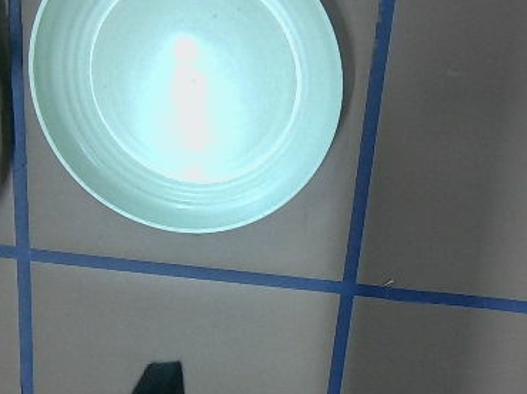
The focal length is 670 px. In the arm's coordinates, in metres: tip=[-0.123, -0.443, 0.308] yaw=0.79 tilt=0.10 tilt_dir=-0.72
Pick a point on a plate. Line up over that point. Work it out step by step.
Plate: at (186, 72)
Spot straight below the gripper: (359, 133)
Error right in the image: about -0.112 m
Error up in the image: about 0.044 m
Image right, in the arm's axes = (cos(yaw), sin(yaw)) = (cos(0.79), sin(0.79)) = (0.704, 0.710)
Image up, in the arm's axes = (-sin(yaw), cos(yaw)) = (-0.710, 0.704)
Move = error right * image right + error up * image up = -0.112 * (0.704, 0.710) + 0.044 * (-0.710, 0.704) = (-0.110, -0.049) m
New position = tip + move = (-0.123, -0.443) + (-0.110, -0.049) = (-0.233, -0.492) m
Distance to move = sqrt((-0.110)^2 + (-0.049)^2) = 0.120 m
Lined up before moving (within 0.02 m)? 0.120 >= 0.02, so no
